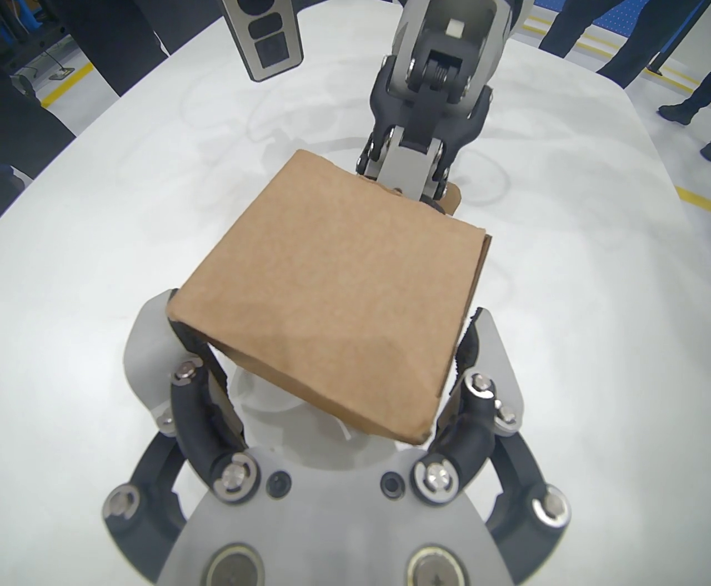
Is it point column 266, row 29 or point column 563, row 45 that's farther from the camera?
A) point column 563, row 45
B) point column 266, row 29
A
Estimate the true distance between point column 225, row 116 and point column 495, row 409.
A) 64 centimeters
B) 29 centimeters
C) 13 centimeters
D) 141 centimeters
B
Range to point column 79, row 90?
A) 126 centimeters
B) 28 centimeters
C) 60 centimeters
A
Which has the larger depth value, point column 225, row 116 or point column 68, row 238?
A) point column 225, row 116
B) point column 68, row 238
A
